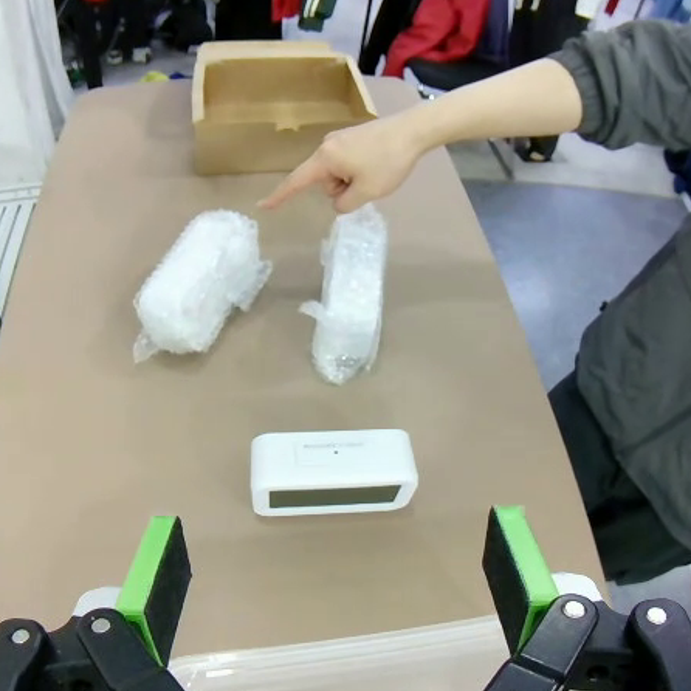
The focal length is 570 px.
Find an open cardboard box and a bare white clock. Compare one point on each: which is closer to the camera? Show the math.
Open cardboard box: pixel (276, 84), depth: about 82.0 cm
Bare white clock: pixel (335, 471), depth: about 43.8 cm
Comparison: 43.8 < 82.0
Closer: bare white clock
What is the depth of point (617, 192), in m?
2.43
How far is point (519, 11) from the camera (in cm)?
202.3
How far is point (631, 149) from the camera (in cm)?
271.9
